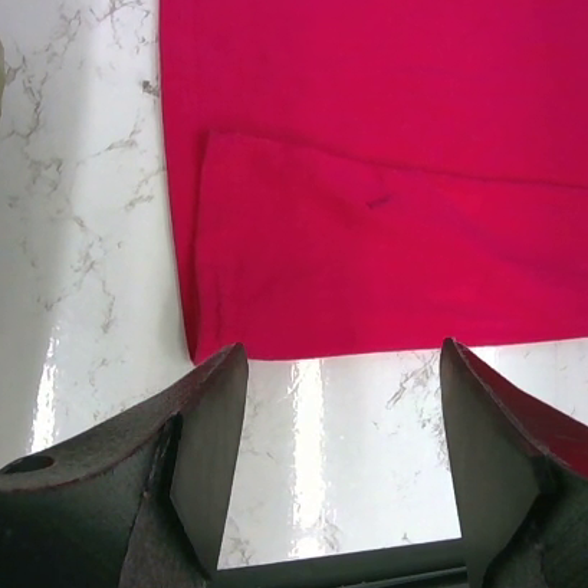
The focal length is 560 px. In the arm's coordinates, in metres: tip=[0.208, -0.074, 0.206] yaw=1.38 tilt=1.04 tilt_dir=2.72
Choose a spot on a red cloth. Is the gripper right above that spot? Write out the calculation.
Red cloth: at (475, 141)
Spot straight below the gripper: (225, 354)
Gap right in the picture ~ 0.175 m
Gap up in the picture ~ 0.151 m
Picture right, in the arm's axes = (cos(yaw), sin(yaw)) = (cos(1.38), sin(1.38)) = (0.190, 0.982)
Picture up, in the arm's axes = (-sin(yaw), cos(yaw)) = (-0.982, 0.190)
Move = gap right * picture right + gap up * picture up = 0.175 * (0.190, 0.982) + 0.151 * (-0.982, 0.190) = (-0.115, 0.201) m
New position = tip + move = (0.208, -0.074) + (-0.115, 0.201) = (0.093, 0.127) m
Distance to move = sqrt((-0.115)**2 + 0.201**2) = 0.232 m
Lined up (within 0.02 m)? 0.232 >= 0.02, so no
